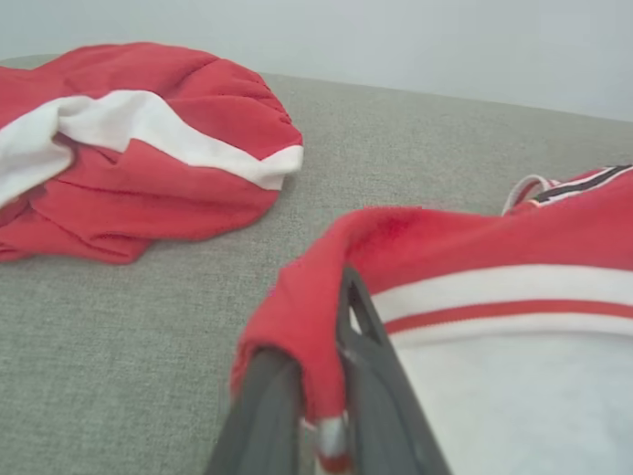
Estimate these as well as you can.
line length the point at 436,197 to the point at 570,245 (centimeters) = 11.3
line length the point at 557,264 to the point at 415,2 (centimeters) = 47.2
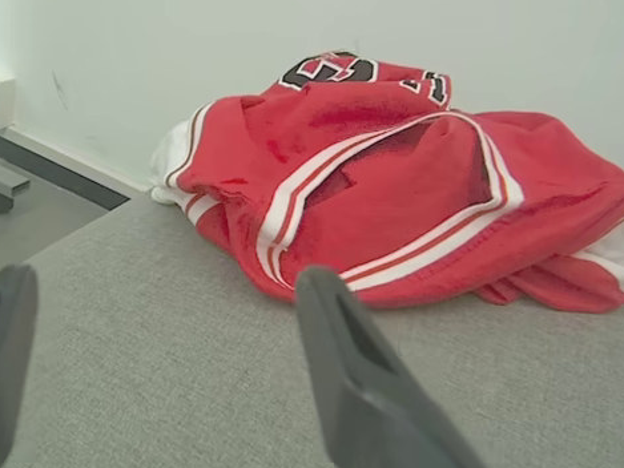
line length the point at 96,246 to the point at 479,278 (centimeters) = 21.2
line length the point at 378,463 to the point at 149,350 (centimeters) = 23.7
